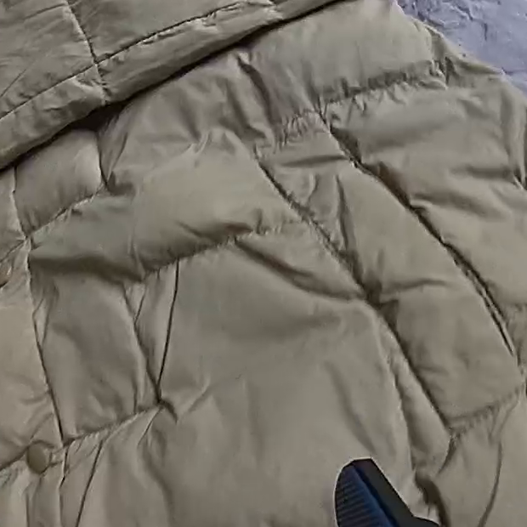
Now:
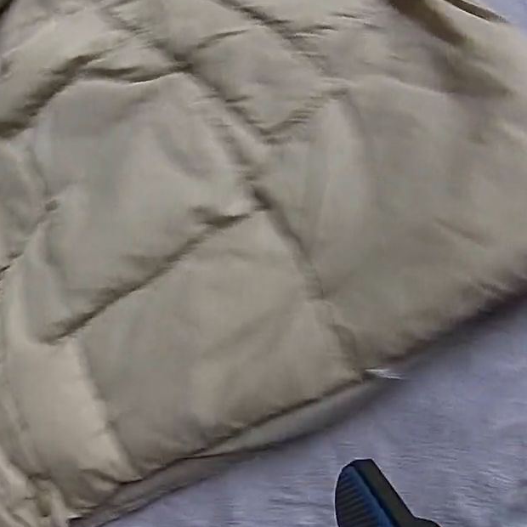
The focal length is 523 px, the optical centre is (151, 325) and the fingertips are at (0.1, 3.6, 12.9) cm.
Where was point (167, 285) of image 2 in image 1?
out of view
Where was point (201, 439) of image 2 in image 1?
out of view
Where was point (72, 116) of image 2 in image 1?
[212, 301]
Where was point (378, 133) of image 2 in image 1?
out of view
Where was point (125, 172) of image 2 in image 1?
[281, 415]
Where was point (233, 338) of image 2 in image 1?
out of view
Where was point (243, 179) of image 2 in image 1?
[413, 465]
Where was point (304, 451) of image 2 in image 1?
out of view
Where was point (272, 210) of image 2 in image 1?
[436, 508]
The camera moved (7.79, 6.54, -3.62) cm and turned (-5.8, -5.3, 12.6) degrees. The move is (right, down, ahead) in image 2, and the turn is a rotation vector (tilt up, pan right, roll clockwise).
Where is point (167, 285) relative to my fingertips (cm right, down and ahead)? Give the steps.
Same point in image 1: out of view, so can't triangulate
Estimated depth ≈ 19.7 cm
Right of the camera = (x − centre x) × depth ÷ focal length = (167 − 151) × 19.7 ÷ 523 = 0.6 cm
Down from the camera = (y − centre y) × depth ÷ focal length = (285 − 325) × 19.7 ÷ 523 = -1.5 cm
From the fingertips = (right, down, depth) − fingertips = (0.6, -1.5, 19.7) − (0.1, 3.6, 12.9) = (0.5, -5.1, 6.8) cm
Between the fingers? no
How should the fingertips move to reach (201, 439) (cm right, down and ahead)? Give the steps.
Same point in image 1: out of view, so can't triangulate
Estimated depth ≈ 18.4 cm
Right of the camera = (x − centre x) × depth ÷ focal length = (201 − 151) × 18.4 ÷ 523 = 1.8 cm
Down from the camera = (y − centre y) × depth ÷ focal length = (439 − 325) × 18.4 ÷ 523 = 4.0 cm
From the fingertips = (right, down, depth) − fingertips = (1.8, 4.0, 18.4) − (0.1, 3.6, 12.9) = (1.7, 0.4, 5.5) cm
Between the fingers? no
